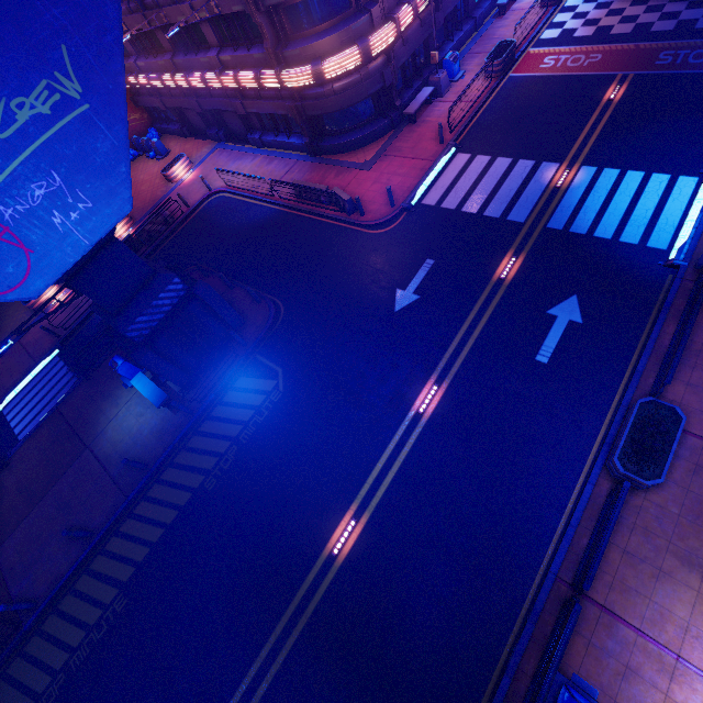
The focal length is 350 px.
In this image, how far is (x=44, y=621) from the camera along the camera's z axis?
486 inches

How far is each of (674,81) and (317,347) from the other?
66.0ft

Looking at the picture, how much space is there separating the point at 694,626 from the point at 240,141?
32175mm

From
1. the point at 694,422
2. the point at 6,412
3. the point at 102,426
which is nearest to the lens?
the point at 694,422

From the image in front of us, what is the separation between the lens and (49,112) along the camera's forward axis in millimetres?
7242

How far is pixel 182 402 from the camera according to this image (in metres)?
15.1

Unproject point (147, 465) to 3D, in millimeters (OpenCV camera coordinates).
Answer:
(-8143, 4543, 14047)

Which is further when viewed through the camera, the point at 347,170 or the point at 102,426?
the point at 347,170

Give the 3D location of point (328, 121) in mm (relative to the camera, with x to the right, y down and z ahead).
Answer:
(-1297, -13257, 20250)

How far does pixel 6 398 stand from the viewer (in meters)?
19.1

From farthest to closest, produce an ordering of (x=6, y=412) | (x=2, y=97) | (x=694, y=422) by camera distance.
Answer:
(x=6, y=412)
(x=694, y=422)
(x=2, y=97)

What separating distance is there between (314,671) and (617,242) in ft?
55.3

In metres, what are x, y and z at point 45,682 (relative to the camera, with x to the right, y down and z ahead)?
(-9.84, 10.65, 11.30)

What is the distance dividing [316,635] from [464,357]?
374 inches

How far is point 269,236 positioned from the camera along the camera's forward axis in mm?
19406

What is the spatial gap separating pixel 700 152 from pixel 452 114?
11.3 metres

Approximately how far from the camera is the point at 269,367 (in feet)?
48.8

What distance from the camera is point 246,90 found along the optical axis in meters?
21.3

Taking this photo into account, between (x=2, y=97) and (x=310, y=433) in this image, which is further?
(x=310, y=433)

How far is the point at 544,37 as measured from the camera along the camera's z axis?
68.4 ft

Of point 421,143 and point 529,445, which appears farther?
point 421,143

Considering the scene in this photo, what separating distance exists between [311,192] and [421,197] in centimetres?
566

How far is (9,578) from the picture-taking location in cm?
1341
